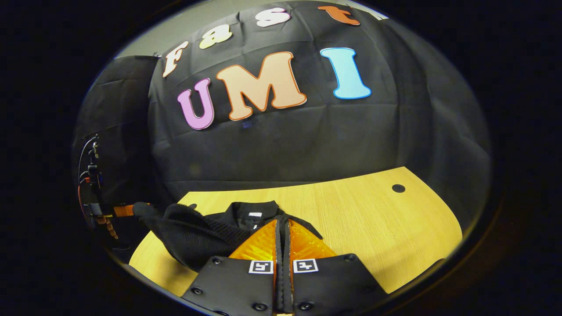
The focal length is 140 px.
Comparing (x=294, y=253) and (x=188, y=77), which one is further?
(x=188, y=77)

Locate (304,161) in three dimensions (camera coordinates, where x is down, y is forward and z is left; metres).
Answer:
(-0.055, 0.652, -0.120)

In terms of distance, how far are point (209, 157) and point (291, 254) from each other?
806 millimetres

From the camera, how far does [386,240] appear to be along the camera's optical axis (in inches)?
9.31

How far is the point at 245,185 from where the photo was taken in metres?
0.79

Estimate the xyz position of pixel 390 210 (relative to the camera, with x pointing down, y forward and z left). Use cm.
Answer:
(13.1, 31.5, -33.2)

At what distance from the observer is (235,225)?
16.32 inches

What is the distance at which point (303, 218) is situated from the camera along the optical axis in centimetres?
40.7

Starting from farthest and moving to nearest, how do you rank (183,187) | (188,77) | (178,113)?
(183,187), (178,113), (188,77)

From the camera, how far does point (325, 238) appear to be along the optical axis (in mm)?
317

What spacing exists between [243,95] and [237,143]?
0.27 m

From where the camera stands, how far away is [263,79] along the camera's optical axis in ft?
1.65

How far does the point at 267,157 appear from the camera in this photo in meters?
0.69

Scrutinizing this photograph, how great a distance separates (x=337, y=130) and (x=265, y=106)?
33.2cm

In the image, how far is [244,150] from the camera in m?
0.70

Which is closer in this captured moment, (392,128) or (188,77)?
(392,128)

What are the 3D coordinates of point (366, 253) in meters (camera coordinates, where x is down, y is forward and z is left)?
(0.209, 0.229, -0.200)

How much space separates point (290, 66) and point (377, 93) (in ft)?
1.27

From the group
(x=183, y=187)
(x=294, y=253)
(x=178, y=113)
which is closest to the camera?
(x=294, y=253)

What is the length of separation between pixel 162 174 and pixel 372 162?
1444 mm

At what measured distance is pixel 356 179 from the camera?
1.701 feet

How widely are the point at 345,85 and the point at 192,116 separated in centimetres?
80.0

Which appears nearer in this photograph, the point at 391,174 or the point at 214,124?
the point at 391,174
